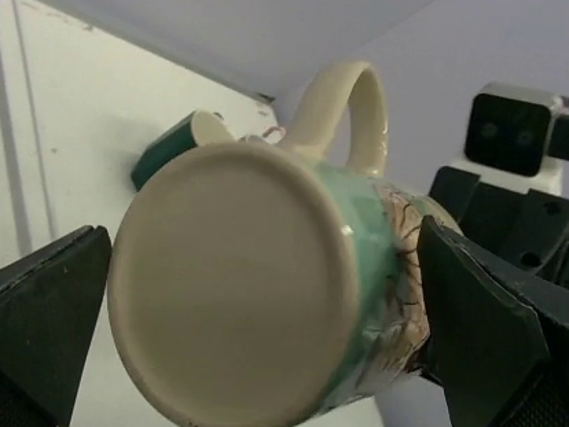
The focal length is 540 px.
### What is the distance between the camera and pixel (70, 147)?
56.8 centimetres.

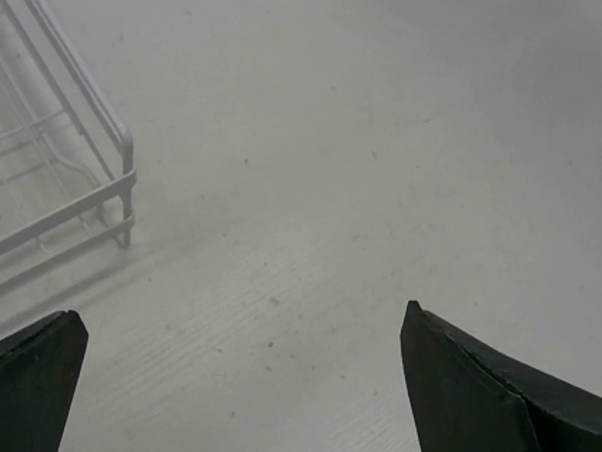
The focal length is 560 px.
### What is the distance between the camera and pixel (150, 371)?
33.2 centimetres.

